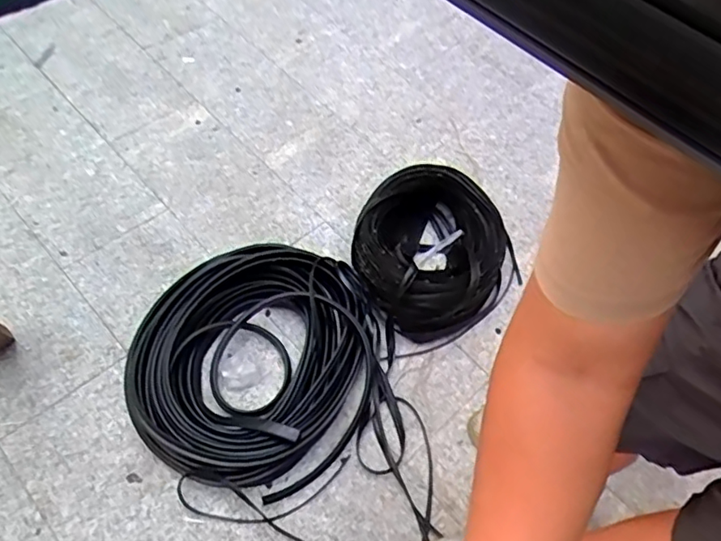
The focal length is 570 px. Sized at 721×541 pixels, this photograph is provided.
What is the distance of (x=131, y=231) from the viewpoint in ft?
5.15

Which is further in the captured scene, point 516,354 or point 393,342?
point 393,342

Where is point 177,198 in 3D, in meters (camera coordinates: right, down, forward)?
(-0.530, -0.210, 1.650)

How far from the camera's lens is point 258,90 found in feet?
6.67

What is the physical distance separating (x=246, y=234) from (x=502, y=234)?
0.68 metres

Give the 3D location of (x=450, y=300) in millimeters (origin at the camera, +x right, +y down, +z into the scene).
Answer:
(210, 69, 1335)

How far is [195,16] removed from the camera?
2.53 meters

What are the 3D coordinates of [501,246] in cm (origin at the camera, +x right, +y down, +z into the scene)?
(35.6, -6.1, 144.2)

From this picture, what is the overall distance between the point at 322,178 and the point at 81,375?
851 millimetres

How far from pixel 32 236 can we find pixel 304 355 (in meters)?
0.86

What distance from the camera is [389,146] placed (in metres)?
1.82

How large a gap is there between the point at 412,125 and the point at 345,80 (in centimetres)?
34.0

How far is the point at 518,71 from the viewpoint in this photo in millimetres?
2101

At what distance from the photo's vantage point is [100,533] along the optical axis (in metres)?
1.11

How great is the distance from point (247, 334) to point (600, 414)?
106.4 centimetres

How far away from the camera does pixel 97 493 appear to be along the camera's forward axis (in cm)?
114.9

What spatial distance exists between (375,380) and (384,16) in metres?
1.63

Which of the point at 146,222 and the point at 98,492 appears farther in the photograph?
the point at 146,222

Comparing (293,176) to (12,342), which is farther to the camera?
(293,176)

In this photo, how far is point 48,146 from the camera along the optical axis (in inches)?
74.87

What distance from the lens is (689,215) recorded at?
0.987 feet

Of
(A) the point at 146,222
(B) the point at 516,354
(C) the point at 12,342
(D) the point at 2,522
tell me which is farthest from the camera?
(A) the point at 146,222

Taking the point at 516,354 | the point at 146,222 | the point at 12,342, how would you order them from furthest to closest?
the point at 146,222 → the point at 12,342 → the point at 516,354
